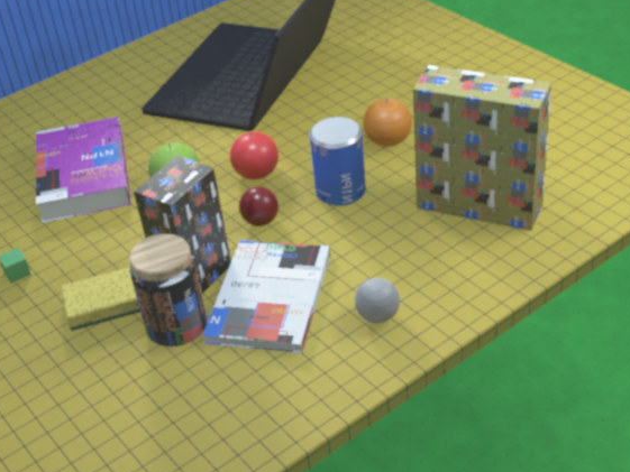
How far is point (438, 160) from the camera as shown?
1.392 metres

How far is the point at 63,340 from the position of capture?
1.320m

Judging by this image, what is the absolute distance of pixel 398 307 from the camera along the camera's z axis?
1275 mm

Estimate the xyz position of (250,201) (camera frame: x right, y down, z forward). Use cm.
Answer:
(-8.9, -4.8, 142.7)

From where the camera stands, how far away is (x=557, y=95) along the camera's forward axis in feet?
5.419

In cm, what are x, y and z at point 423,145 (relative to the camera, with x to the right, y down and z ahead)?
(14.7, -12.3, 138.6)

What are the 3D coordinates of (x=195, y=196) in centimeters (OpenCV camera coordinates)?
(-14.9, -4.9, 128.3)

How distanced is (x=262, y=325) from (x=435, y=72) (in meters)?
0.406

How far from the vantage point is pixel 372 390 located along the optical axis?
1210 mm

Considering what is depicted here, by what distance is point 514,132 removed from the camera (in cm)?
131.3

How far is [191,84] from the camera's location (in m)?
1.757

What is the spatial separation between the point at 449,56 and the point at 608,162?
0.387m

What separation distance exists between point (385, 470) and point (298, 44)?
100.8cm

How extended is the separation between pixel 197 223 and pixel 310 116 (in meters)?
0.434

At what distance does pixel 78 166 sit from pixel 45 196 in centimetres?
8.0

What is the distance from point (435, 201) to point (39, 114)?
0.727 meters

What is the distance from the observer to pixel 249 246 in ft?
4.619

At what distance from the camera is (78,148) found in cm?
159.3
